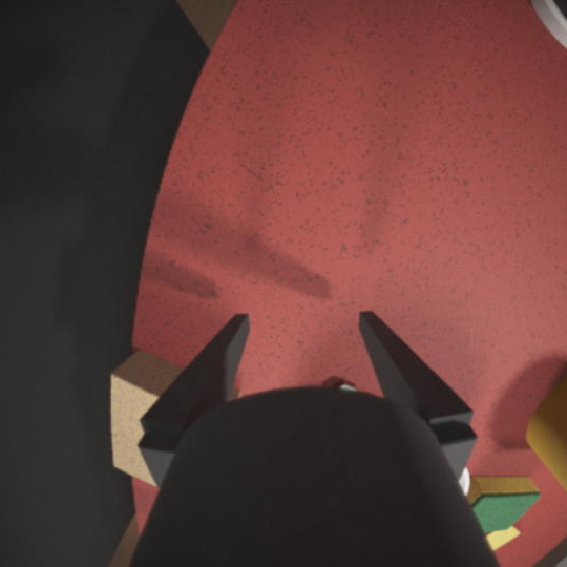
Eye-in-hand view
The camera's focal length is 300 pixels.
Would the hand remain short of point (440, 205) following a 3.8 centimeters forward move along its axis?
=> No.
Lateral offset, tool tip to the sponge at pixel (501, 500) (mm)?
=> Roughly 188 millimeters right.
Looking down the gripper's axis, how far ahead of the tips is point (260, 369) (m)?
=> Around 0.024 meters to go.
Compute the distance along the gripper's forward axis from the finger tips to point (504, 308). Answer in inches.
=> I'd say 0.8 inches.
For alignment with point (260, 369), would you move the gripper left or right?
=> Looks like left.
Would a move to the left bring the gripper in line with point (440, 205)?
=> No.
